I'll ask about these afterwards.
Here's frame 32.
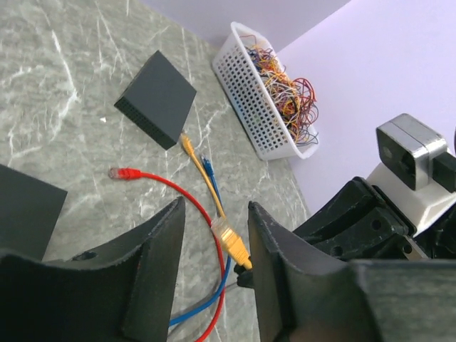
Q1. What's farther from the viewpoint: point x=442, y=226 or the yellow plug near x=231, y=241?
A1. point x=442, y=226

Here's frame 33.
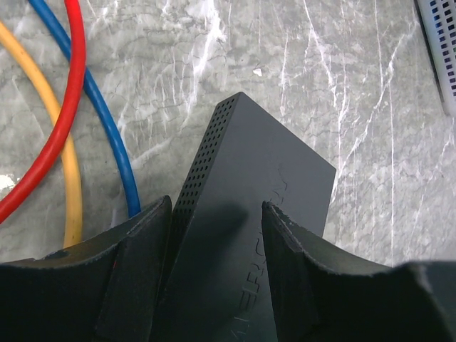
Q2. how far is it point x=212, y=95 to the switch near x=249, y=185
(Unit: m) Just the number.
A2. 0.067

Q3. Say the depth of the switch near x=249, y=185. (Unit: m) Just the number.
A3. 0.152

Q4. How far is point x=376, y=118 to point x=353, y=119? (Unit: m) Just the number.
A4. 0.048

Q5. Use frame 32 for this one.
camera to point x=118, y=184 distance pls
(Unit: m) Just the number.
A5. 0.338

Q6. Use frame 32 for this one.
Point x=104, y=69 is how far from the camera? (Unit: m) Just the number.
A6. 0.397

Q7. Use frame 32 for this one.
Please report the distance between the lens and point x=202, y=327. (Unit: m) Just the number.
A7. 0.349

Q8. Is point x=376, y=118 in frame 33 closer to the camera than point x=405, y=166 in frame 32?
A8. no

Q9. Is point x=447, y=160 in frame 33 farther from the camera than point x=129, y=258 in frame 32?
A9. yes

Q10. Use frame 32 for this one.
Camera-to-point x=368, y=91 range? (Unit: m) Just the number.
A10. 0.755

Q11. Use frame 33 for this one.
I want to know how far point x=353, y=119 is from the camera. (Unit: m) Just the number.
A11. 0.279

